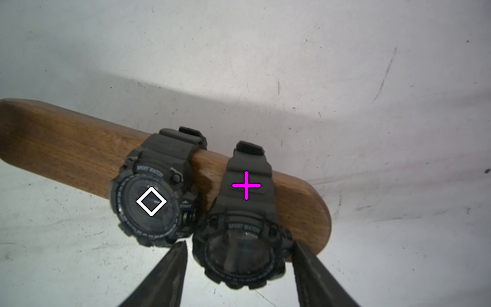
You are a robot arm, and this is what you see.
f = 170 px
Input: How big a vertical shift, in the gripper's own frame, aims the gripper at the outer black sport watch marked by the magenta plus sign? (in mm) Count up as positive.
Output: 32
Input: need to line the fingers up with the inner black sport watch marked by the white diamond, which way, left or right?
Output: left
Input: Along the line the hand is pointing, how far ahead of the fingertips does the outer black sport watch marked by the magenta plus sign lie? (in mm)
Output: 13
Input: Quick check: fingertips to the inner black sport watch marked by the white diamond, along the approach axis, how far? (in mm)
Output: 14
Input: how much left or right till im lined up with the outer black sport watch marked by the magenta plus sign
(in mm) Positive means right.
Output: 4
